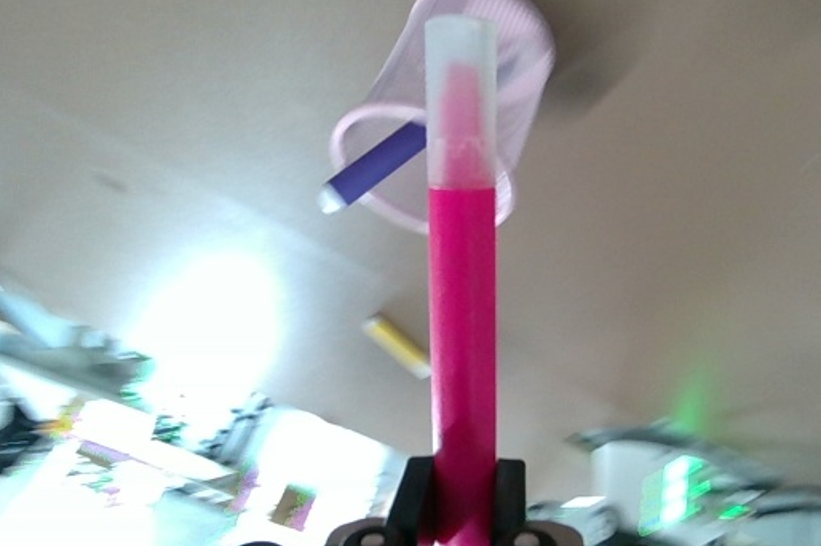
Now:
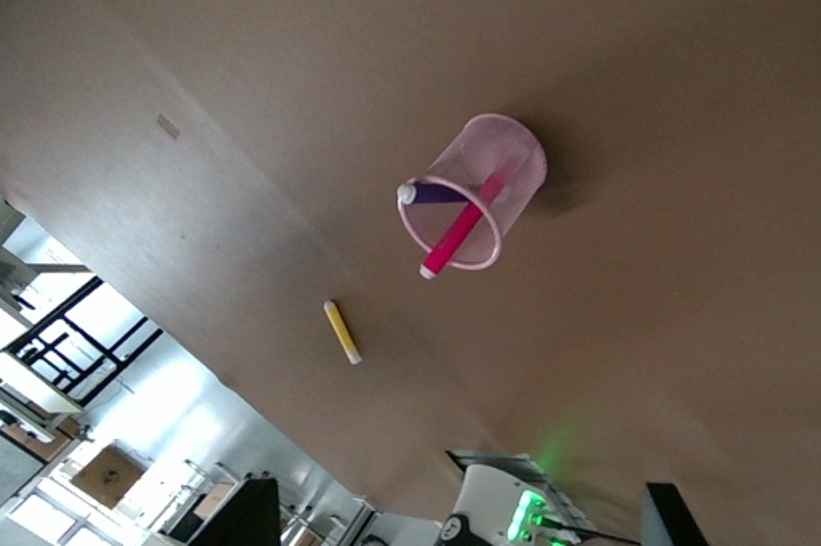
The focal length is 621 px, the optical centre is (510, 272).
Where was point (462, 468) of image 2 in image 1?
[593, 450]
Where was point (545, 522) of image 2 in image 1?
[714, 486]
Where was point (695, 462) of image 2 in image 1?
out of view
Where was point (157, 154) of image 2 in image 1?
[122, 217]
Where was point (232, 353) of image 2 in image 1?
[314, 395]
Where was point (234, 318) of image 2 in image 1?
[295, 361]
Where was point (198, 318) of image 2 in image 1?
[265, 371]
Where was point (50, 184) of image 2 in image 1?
[66, 285]
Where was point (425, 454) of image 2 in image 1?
[548, 442]
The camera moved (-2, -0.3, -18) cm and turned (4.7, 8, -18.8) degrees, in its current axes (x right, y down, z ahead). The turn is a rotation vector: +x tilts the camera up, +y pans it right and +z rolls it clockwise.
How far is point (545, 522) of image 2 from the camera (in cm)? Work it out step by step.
In image 1: (714, 486)
Lens distortion: small
Without the rotation = (714, 486) rotated by (-4.7, -8, 18.8) degrees = (541, 579)
Shift in y = 579 − 522 = 57 px
Pixels from centre = 579 − 272 = 307 px
Depth = (focal length × move down − pixels from centre × move ahead) ÷ shift = (621 × (-0.3) − 307 × (-18)) ÷ 57 = (-186.3 − (-5526)) ÷ 57 = 5339.7 ÷ 57 = 93.7 cm
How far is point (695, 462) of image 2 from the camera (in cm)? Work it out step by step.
In image 1: out of view, so can't triangulate
Depth ≈ 71.0 cm
